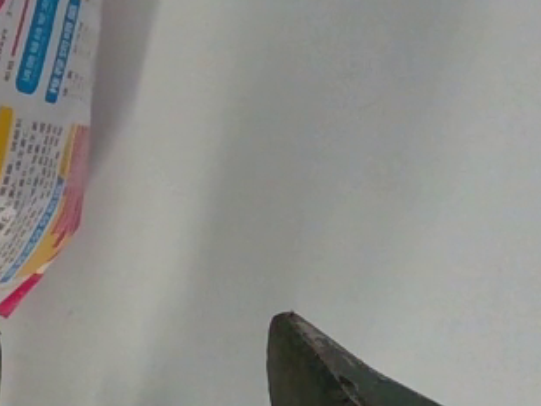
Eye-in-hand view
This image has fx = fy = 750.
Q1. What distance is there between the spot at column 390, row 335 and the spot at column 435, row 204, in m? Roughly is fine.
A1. 0.07 metres

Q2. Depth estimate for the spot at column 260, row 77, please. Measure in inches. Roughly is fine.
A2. 16 inches

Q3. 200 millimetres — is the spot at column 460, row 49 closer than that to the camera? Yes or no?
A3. No

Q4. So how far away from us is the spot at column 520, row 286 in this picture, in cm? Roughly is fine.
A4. 42 centimetres

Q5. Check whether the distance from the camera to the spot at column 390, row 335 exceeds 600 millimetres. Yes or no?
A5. No

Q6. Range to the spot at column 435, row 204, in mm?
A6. 418 millimetres

